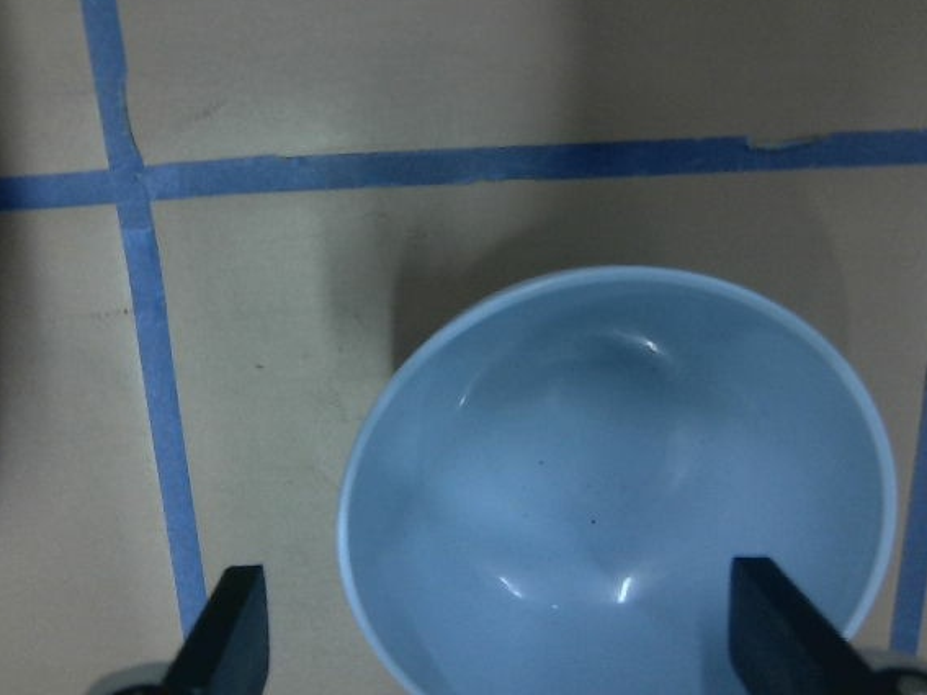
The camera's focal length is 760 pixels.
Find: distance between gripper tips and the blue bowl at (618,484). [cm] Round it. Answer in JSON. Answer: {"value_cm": 9}
